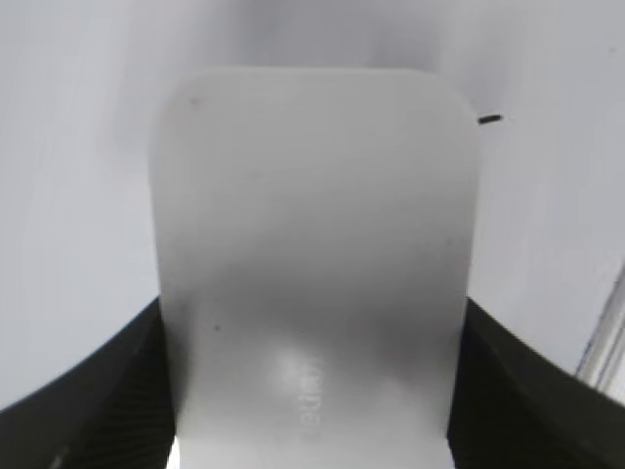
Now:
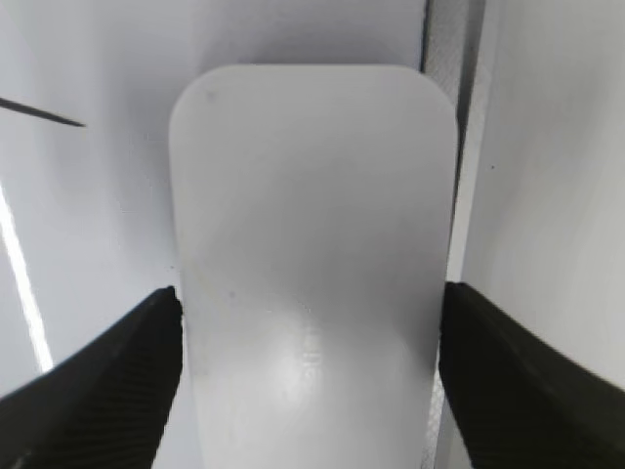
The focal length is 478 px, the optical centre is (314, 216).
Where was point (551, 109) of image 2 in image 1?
out of view
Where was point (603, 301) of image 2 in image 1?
out of view
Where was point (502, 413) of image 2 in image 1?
on the gripper
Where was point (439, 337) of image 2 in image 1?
on the gripper
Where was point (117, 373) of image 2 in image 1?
on the gripper
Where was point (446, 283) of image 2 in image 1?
on the gripper
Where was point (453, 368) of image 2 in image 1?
on the gripper
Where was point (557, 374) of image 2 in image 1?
on the gripper
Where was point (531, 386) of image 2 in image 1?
on the gripper
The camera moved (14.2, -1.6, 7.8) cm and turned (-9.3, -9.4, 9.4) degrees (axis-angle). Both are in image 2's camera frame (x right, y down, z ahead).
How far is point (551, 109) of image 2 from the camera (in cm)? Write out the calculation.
Same point in image 1: out of view, so can't triangulate
Depth ≈ 14.5 cm
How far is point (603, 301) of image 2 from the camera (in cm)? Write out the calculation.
Same point in image 1: out of view, so can't triangulate
Depth ≈ 17.2 cm
